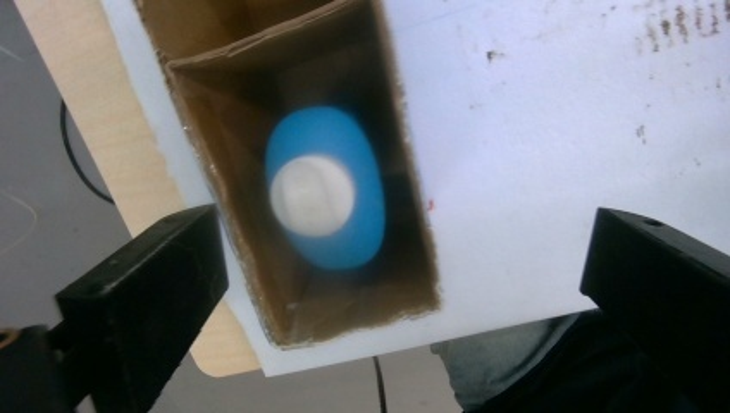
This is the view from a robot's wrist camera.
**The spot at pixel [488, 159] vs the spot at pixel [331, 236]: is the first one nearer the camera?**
no

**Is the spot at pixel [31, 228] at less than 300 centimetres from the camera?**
yes

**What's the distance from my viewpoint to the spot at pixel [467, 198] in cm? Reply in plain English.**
That's 34.0 centimetres.

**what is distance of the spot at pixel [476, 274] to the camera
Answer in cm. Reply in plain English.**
Estimated at 36.1 centimetres.

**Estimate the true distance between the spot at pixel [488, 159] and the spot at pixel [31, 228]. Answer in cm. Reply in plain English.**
Roughly 142.4 centimetres in a straight line.

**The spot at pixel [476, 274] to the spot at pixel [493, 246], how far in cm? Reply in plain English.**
The distance is about 3.2 centimetres.

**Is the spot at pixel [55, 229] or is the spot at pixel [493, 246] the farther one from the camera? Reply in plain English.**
The spot at pixel [55, 229] is the farther one.

